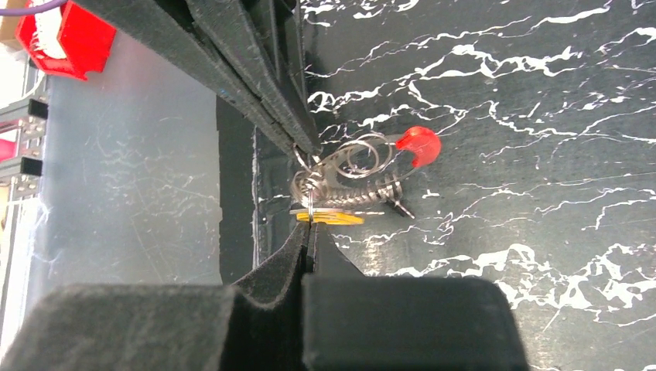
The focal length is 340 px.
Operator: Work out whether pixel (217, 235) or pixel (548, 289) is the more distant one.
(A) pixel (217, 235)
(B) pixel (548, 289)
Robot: A
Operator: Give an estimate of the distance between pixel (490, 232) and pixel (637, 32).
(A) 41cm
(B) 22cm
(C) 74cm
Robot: B
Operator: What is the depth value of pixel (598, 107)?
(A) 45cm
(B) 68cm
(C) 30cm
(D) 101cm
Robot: C
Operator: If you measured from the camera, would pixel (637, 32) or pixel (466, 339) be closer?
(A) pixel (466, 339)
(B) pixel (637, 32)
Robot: A
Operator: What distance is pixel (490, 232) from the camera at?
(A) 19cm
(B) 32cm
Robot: B
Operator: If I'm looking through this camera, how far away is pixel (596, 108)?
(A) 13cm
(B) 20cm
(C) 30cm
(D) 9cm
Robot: C
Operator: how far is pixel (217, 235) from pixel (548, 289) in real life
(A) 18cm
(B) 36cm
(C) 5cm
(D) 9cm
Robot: B
